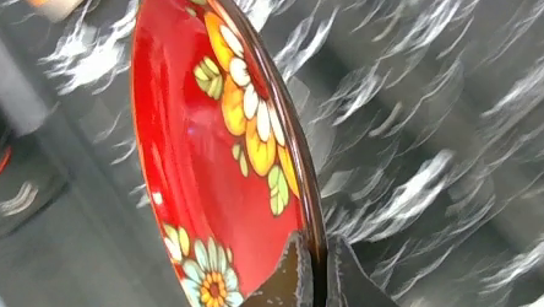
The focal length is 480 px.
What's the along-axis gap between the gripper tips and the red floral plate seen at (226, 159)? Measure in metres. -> The red floral plate seen at (226, 159): 0.046 m.
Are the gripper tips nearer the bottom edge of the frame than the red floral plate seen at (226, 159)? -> Yes.
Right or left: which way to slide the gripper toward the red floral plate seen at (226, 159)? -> For the red floral plate seen at (226, 159), it's left.
